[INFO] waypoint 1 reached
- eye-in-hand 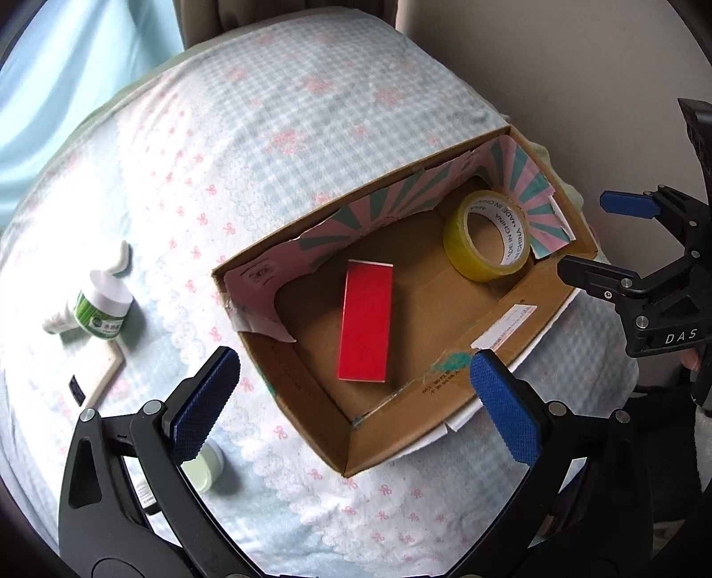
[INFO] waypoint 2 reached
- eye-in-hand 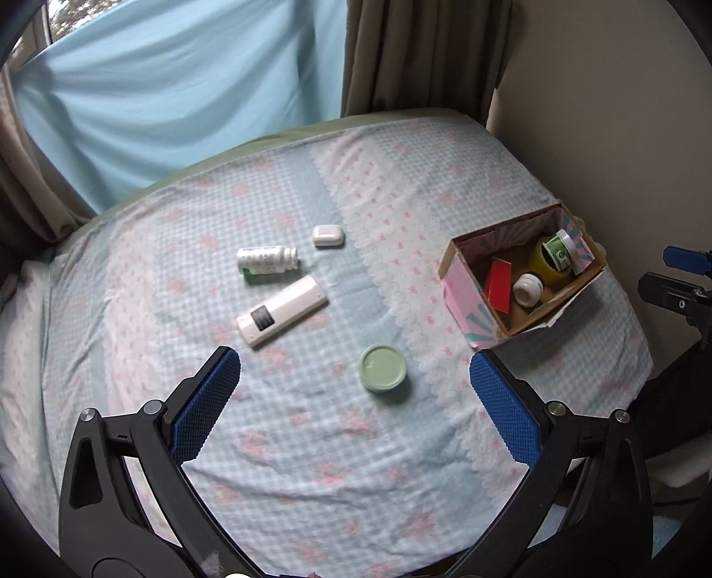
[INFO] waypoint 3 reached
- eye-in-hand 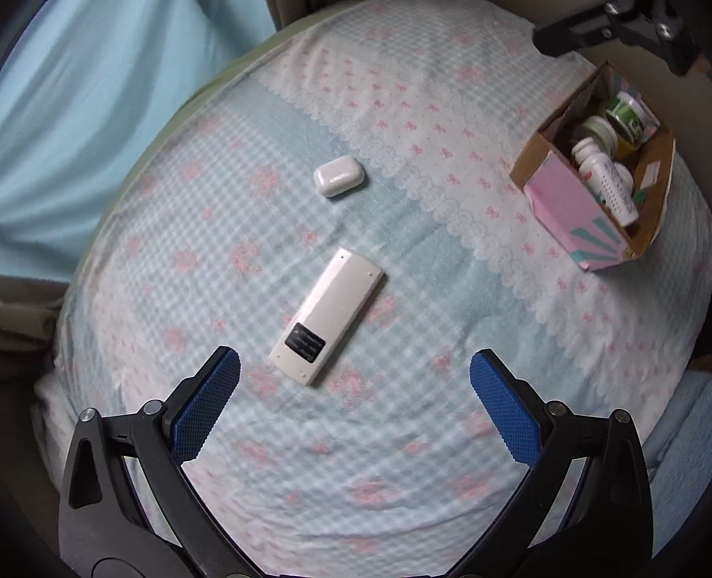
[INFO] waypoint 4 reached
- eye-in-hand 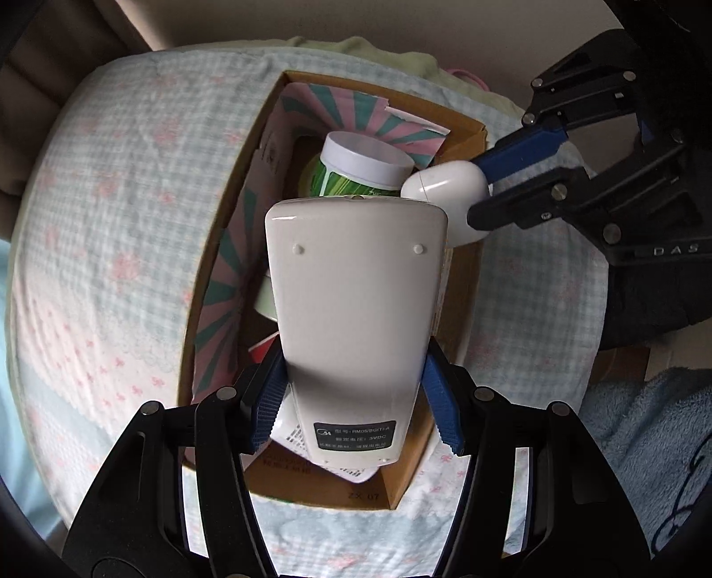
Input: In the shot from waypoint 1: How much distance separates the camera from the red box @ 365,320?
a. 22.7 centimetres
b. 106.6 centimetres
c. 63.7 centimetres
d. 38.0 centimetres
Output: a
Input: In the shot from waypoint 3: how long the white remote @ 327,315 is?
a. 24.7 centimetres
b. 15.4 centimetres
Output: b
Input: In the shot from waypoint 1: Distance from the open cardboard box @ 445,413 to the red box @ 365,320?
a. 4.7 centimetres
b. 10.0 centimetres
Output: b
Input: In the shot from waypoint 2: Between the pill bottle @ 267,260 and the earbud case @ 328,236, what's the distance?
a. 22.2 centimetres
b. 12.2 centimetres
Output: b
